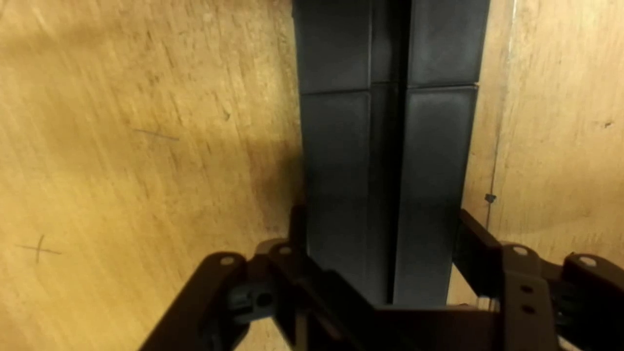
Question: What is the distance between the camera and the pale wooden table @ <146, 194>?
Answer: 15.7 centimetres.

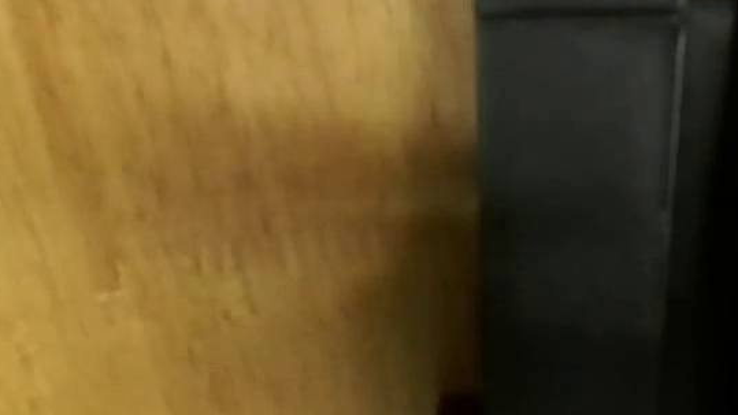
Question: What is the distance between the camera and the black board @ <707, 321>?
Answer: 13.8 centimetres.

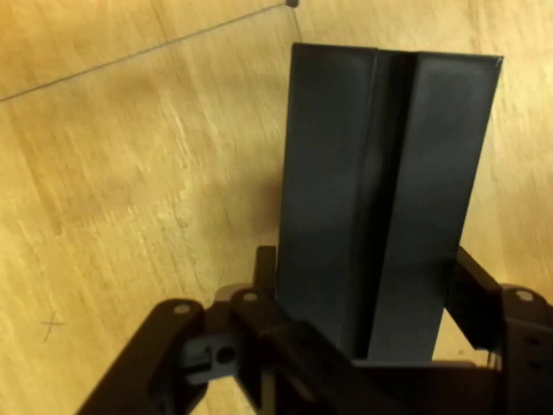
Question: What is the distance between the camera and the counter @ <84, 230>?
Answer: 22.6 centimetres.

